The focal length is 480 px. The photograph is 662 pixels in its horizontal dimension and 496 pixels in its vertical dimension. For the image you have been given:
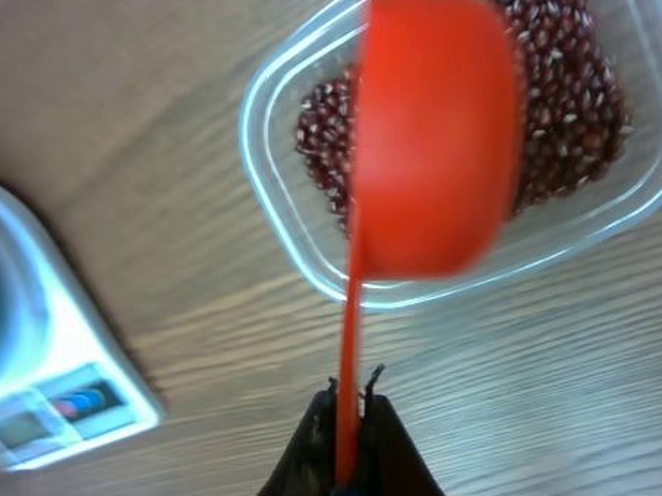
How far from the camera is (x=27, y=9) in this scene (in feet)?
0.93

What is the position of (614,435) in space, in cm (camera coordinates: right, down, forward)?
(16.3, 10.8, 26.2)

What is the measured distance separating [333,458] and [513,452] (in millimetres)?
261

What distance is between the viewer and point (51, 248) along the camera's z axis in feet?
1.04

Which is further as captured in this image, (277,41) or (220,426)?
(220,426)

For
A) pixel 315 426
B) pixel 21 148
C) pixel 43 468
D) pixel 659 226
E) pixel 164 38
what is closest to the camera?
pixel 315 426

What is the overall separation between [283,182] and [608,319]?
0.610 feet

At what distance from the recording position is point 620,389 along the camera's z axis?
25.3 cm

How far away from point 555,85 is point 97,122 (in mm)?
255

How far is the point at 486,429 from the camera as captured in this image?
0.28m

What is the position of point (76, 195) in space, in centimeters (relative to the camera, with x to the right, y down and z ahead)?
(-16.1, -3.4, 31.4)

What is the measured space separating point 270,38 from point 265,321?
16.5cm

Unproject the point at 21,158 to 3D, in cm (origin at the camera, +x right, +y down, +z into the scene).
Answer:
(-19.8, -5.8, 31.7)

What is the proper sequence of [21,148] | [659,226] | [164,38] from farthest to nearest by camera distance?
[21,148], [164,38], [659,226]

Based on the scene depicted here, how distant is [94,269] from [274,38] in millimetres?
195

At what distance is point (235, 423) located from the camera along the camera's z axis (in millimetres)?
335

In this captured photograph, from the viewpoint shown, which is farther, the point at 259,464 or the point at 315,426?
the point at 259,464

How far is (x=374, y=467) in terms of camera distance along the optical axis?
0.217ft

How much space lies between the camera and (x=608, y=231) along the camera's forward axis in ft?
0.55

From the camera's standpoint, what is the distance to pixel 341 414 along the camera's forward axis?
0.08 m

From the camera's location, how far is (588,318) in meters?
0.25

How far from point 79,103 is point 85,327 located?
0.14 m
